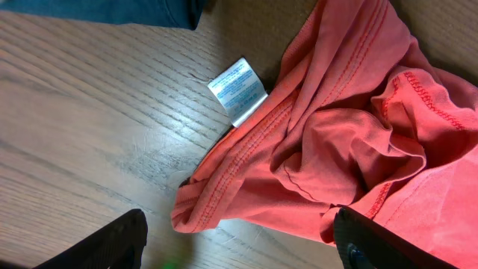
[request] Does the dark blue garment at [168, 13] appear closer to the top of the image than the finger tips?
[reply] yes
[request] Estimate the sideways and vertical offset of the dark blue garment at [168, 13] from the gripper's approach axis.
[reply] left: 3.6 centimetres / up: 7.3 centimetres
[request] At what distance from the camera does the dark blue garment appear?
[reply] 12.2 centimetres
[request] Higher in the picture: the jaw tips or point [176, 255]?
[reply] the jaw tips
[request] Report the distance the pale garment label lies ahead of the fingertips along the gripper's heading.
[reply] 9.7 centimetres
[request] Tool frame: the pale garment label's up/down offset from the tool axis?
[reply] up: 2.7 centimetres
